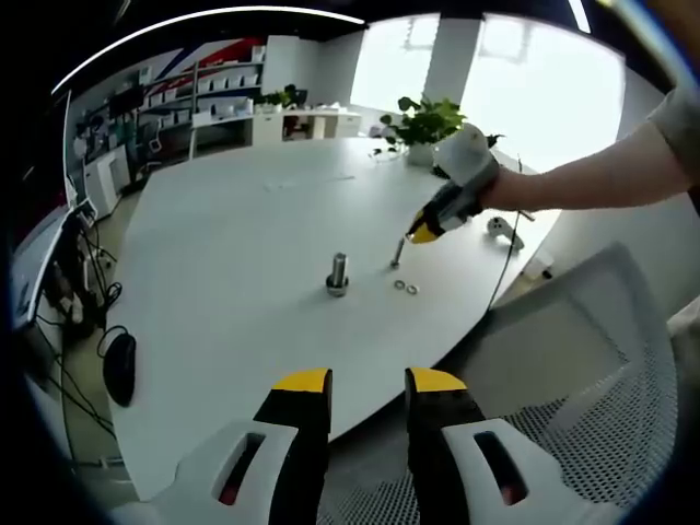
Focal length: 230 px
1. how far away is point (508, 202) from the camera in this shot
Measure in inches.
roughly 10.2in
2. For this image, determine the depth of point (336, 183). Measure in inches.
roughly 26.6in
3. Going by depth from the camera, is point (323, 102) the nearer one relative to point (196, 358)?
nope
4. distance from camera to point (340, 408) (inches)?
roughly 8.9in
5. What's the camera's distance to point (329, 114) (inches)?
roughly 106.8in
